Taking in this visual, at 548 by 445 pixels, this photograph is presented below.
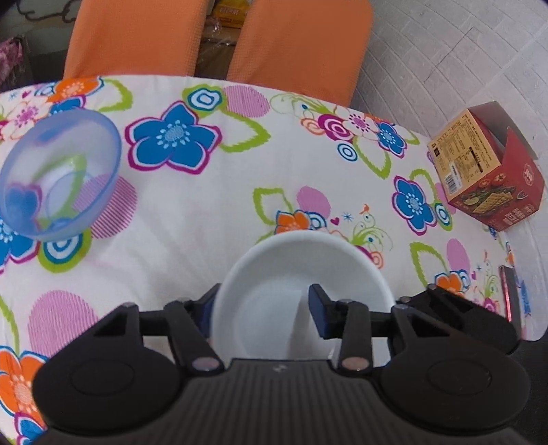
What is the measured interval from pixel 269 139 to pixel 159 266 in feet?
0.519

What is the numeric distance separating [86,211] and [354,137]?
0.293m

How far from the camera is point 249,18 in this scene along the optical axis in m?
0.482

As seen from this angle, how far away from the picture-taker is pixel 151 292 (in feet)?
0.475

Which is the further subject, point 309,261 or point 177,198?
point 177,198

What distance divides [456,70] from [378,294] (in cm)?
69.1

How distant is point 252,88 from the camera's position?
0.883 feet

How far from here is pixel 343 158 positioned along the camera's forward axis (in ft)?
0.890

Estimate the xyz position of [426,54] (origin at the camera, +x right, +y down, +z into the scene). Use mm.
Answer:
(432, -521, 546)

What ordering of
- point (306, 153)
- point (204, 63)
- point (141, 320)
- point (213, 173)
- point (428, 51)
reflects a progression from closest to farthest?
point (141, 320) → point (213, 173) → point (306, 153) → point (428, 51) → point (204, 63)

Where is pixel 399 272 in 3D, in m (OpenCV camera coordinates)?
(0.115, 0.045, 0.232)

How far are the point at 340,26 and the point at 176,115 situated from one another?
0.623 metres

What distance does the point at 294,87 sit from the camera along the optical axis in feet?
2.160

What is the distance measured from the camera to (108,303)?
0.130 metres

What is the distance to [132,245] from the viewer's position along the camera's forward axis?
0.498 ft

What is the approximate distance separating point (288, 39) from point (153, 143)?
0.572 m

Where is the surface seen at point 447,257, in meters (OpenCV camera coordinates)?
(0.212, 0.038, 0.278)

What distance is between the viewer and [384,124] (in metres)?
0.354

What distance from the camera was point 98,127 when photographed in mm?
137

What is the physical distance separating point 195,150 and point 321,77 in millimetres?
613

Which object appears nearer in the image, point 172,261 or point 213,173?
point 172,261

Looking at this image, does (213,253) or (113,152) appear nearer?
(113,152)

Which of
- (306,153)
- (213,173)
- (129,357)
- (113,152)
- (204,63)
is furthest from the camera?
(204,63)
